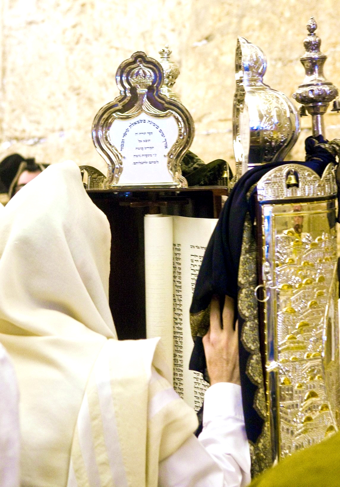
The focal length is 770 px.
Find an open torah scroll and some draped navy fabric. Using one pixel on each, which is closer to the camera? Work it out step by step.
Open torah scroll: at (174, 292), depth ≈ 171.7 cm
Draped navy fabric: at (228, 267), depth ≈ 146.6 cm
Compare the depths: 146.6 < 171.7
Answer: draped navy fabric
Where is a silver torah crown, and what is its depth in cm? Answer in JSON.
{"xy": [259, 113], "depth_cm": 150.1}
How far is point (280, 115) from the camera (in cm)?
151.2
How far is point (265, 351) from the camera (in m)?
1.46
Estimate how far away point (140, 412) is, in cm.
114.8
